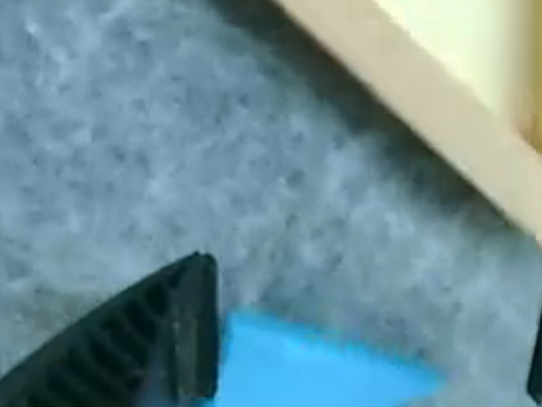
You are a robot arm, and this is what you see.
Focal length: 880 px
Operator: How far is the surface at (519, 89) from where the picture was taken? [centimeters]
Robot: About 13.4 centimeters from the camera.
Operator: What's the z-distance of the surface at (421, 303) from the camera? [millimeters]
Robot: Maybe 142 millimeters.
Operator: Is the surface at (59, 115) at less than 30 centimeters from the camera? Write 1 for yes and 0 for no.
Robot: 1
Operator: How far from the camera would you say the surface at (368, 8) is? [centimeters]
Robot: 12.5 centimeters, roughly.
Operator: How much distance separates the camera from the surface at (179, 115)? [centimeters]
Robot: I'd estimate 13.4 centimeters.
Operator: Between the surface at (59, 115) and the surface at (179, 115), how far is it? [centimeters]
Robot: Around 1.8 centimeters.
